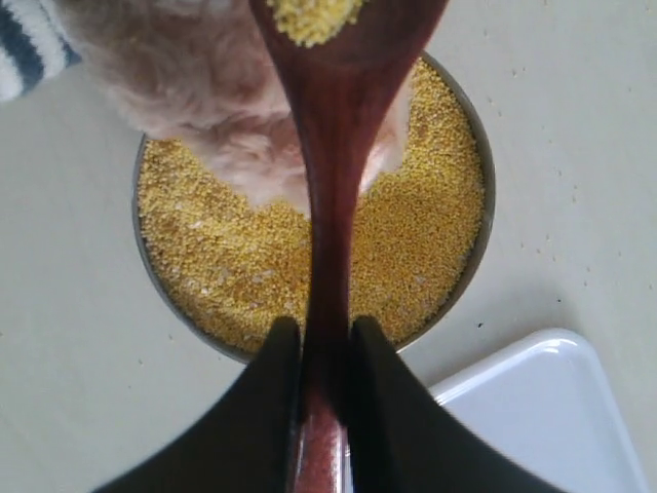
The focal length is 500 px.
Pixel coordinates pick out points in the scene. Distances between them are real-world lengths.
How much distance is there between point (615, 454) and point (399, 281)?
22.4 cm

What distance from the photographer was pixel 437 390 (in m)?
0.305

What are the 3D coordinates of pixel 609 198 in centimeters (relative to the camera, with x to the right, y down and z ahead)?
(16.8, -1.5, 30.4)

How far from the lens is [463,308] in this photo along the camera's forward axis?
0.994 feet

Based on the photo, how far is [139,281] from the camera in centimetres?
27.4

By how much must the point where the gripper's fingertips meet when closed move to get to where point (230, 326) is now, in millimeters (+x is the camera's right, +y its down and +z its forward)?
(-41, 13, 102)

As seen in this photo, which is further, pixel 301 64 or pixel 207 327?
pixel 207 327

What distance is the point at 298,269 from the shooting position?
229 mm

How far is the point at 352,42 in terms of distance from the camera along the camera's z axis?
0.330ft

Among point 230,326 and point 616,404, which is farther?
point 616,404

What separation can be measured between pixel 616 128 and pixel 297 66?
0.865ft

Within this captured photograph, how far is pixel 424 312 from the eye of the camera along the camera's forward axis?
23.0cm

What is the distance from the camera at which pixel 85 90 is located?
0.833 ft

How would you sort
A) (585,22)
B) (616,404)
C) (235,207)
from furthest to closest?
(616,404), (585,22), (235,207)

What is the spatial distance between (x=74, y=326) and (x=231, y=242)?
0.390 ft

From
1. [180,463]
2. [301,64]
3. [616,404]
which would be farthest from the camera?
[616,404]

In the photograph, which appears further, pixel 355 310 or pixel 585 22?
pixel 585 22

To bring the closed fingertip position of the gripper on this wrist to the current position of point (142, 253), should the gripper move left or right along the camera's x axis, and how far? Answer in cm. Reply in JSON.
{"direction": "left", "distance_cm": 7.2}

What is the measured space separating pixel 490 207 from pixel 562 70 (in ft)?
0.383

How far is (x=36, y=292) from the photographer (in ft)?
0.879

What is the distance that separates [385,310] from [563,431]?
7.16 inches

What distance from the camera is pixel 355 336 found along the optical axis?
10.8 centimetres

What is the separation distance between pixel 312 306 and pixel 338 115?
0.129 feet

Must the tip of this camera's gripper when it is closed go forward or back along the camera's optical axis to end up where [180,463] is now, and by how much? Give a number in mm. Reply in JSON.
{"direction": "back", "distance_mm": 56}

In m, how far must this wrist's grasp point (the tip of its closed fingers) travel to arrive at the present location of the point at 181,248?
0.112

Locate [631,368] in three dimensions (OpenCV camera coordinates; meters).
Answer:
(0.195, 0.092, 0.326)

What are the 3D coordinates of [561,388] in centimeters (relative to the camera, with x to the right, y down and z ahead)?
(14.7, 10.3, 32.0)
